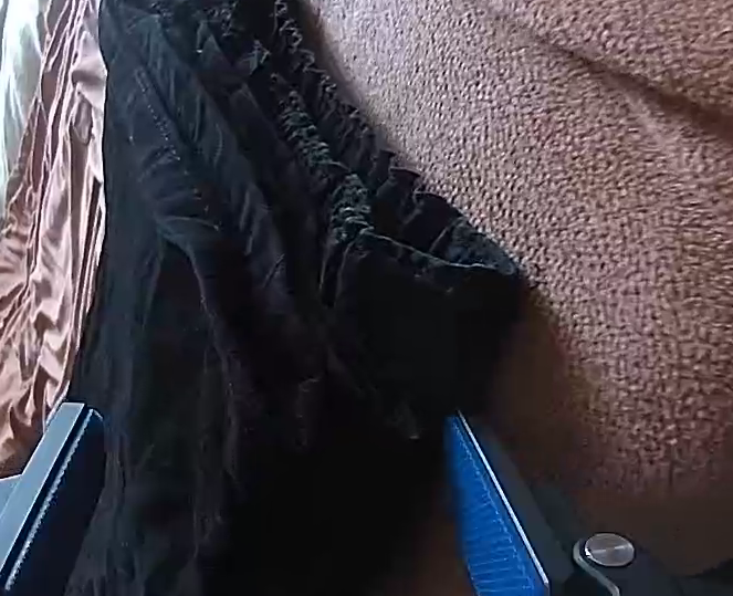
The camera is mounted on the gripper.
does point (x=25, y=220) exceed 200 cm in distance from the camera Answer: no
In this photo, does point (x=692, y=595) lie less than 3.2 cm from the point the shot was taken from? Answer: no
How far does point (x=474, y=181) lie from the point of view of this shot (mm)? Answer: ~164 mm
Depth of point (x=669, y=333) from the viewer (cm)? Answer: ~12 cm
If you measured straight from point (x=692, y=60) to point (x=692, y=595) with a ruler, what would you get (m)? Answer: ~0.09 m
